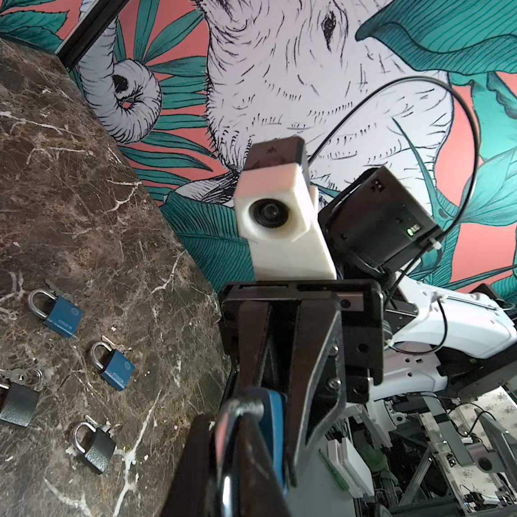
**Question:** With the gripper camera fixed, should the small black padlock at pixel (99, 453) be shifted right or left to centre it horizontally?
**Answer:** Right

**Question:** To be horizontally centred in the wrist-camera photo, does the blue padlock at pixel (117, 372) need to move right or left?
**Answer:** Right

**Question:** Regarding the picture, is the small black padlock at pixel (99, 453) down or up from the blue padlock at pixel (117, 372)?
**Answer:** Down

